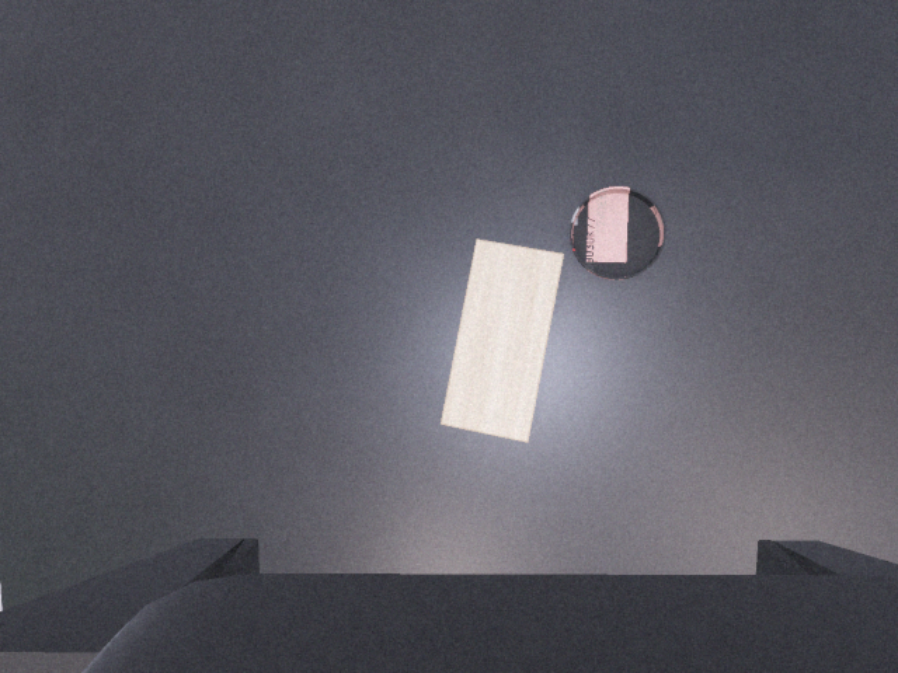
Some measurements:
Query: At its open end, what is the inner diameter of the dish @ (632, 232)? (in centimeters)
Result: 4.9
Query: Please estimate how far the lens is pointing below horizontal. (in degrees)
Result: 82
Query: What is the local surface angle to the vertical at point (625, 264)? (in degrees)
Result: 90
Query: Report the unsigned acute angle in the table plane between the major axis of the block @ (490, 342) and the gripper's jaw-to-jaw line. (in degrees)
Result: 79
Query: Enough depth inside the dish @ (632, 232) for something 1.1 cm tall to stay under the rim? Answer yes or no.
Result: No
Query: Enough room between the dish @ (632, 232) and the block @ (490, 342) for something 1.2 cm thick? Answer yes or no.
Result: No
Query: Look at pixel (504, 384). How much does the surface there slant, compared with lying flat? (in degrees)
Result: 0
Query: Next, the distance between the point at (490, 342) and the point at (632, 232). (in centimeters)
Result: 10.4
